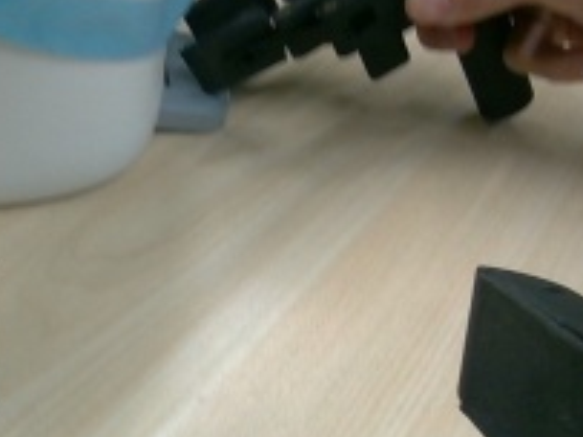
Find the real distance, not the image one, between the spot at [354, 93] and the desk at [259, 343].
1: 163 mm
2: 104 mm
1
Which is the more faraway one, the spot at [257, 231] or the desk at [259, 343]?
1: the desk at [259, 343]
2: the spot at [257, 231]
2
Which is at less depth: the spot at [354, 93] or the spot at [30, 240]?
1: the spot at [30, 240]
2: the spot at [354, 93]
1
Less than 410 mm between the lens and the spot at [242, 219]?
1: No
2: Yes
2
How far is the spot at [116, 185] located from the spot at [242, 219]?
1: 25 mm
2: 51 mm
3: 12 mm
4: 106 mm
2
